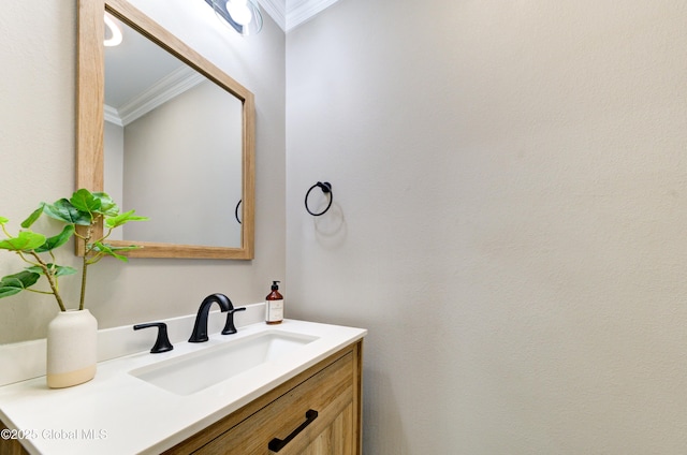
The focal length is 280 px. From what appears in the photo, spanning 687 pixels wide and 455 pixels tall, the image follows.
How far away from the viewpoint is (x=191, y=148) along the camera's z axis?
1088 mm

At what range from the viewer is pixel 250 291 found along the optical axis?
4.15 ft

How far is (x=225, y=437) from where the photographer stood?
55 cm

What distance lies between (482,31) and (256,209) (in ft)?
3.84

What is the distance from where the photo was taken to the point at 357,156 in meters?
1.29

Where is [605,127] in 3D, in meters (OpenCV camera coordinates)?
(0.79, -0.30, 0.84)

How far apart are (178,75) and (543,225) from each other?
1.40 m

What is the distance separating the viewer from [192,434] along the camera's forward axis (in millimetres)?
480

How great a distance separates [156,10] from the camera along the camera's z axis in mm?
952

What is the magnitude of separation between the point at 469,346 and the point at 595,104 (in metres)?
0.88

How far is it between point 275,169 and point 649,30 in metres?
1.42

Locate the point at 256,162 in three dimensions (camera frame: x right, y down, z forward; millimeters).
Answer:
(-421, -312, 1339)

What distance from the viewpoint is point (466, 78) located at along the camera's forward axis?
1.06 m

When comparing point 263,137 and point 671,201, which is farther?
point 263,137

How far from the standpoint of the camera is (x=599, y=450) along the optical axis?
81 cm

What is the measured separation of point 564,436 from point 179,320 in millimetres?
1284

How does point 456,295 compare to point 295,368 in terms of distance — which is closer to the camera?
point 295,368

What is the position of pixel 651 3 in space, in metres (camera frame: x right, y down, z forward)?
(0.89, -0.65, 0.80)

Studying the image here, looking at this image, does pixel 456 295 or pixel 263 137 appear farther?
pixel 263 137

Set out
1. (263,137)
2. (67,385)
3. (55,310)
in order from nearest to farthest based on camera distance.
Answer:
(67,385) < (55,310) < (263,137)

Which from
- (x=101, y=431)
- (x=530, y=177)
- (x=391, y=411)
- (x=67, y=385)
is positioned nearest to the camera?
(x=101, y=431)

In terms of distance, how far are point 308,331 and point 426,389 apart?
51cm

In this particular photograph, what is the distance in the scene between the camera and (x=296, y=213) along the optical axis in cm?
147
